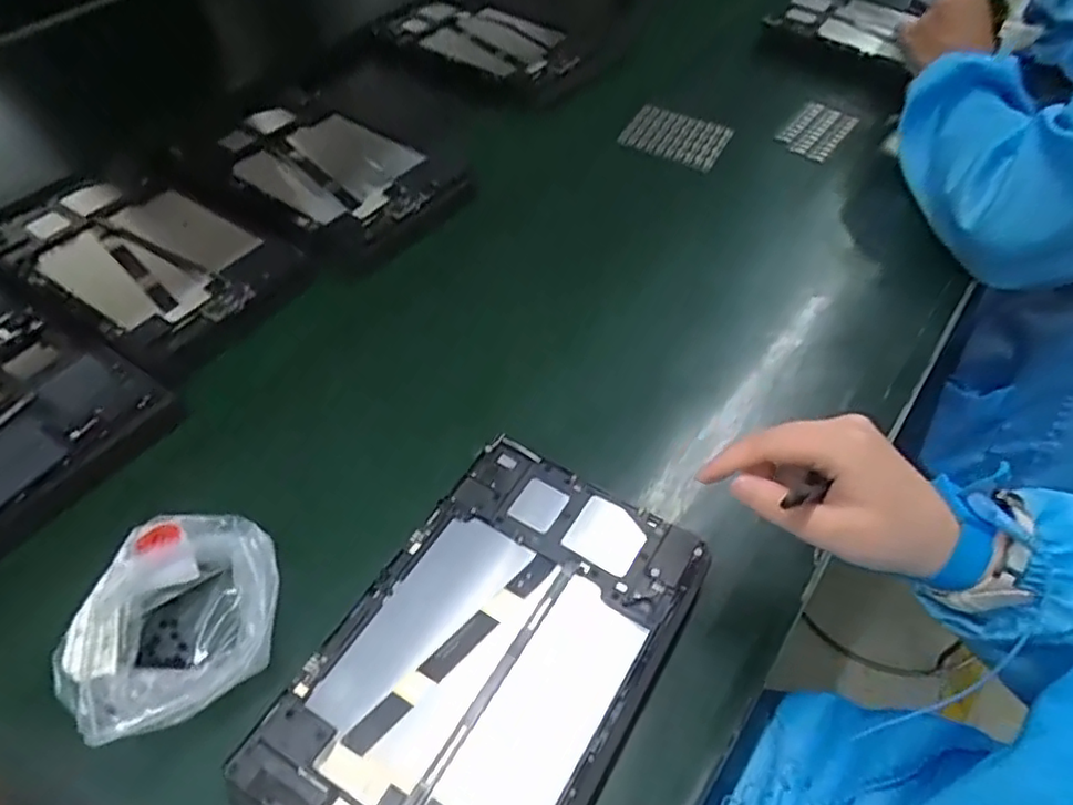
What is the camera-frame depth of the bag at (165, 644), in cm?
37.1
